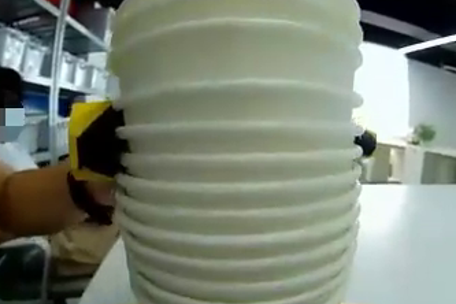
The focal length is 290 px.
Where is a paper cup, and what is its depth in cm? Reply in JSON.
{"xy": [166, 218], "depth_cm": 6.2}
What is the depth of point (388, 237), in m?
0.45
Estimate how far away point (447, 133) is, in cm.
516.5
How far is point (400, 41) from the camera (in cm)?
465.2
